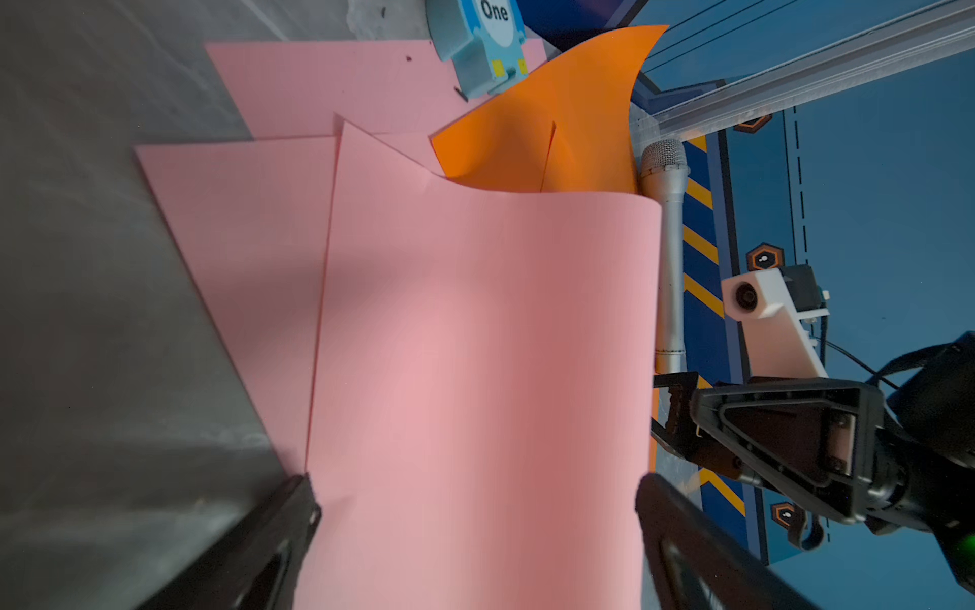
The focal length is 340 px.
If the image were mistakenly rotated 180 degrees, which side of centre would the silver microphone land on, left or right? Left.
Which side edge, left or right, would the silver microphone leave the frame through if it took the shortest horizontal path out? Right.
